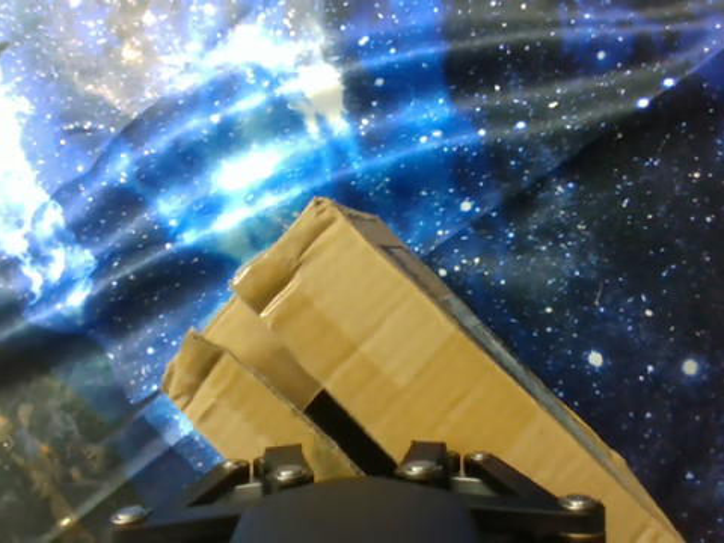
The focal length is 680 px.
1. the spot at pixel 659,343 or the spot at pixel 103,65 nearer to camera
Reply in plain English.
The spot at pixel 659,343 is the nearer one.
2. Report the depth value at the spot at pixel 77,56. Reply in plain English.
The depth is 46.1 cm.
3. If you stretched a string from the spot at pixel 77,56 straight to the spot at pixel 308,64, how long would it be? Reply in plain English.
That's roughly 16.1 cm.
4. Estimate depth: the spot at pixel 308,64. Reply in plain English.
Roughly 42.9 cm from the viewpoint.
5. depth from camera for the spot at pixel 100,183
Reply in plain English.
Depth: 45.8 cm.
